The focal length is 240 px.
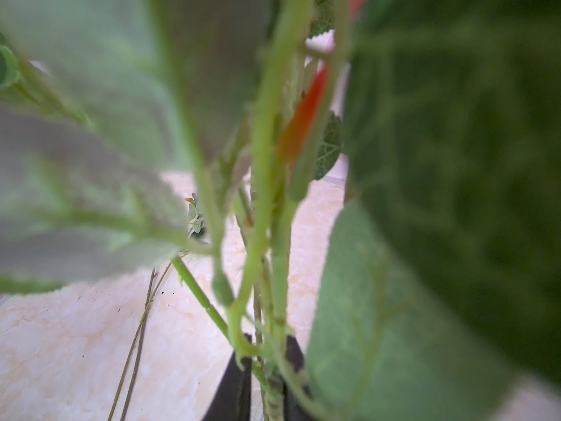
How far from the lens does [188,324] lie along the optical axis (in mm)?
359

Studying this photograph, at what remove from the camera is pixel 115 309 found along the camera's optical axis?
0.39 meters

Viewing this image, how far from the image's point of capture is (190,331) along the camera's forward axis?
35.3 centimetres

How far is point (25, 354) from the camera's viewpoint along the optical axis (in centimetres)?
35.0

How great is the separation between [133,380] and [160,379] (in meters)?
0.04

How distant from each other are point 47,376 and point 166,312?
183mm

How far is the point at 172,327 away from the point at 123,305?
0.11 m

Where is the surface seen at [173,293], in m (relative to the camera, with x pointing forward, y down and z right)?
(0.398, 0.135, -0.188)

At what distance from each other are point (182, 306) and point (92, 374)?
0.15m

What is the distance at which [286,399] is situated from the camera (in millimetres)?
63

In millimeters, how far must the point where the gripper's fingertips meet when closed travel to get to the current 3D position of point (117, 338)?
388

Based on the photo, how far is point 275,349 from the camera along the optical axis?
0.245 feet

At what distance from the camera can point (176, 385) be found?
308mm

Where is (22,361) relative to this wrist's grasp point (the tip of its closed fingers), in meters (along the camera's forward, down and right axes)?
(0.249, 0.173, -0.402)

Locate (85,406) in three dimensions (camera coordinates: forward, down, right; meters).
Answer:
(0.300, 0.249, -0.265)

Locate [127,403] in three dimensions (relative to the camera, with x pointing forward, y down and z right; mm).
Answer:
(298, 241, -205)

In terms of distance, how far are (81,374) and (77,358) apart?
29 mm

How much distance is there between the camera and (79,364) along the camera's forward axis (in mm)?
334

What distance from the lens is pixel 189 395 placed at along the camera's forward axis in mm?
300

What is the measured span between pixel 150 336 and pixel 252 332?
0.16 m
